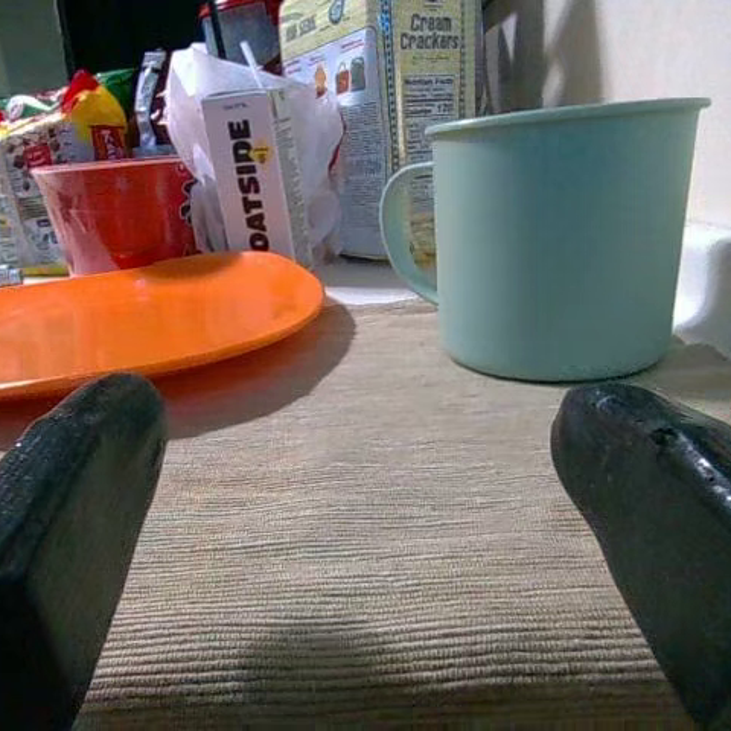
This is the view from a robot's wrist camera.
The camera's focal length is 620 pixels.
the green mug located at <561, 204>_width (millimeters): 112
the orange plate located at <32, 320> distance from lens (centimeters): 33
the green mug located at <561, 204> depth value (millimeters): 176
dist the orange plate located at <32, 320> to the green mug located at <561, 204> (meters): 0.27
